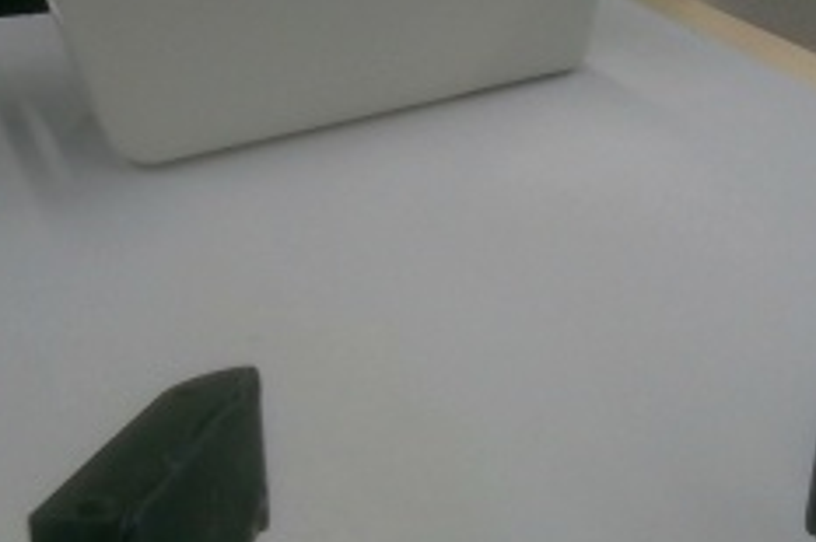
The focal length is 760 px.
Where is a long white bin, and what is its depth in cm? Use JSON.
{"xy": [243, 40], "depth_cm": 31.9}
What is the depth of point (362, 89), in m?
0.363
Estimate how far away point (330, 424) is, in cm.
23.5
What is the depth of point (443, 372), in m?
0.254
